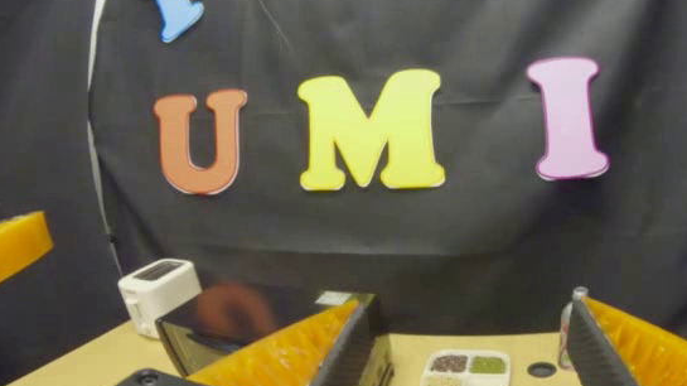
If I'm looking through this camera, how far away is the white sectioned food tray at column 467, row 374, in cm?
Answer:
around 62.9 centimetres
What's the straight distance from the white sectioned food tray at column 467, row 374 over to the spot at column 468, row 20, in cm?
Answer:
around 81.5 centimetres
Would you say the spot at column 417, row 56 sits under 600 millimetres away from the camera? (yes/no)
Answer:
no
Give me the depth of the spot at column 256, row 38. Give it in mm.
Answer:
around 948 millimetres
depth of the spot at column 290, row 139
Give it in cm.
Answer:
around 94.6 centimetres
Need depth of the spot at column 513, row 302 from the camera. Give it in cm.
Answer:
around 82.1 centimetres
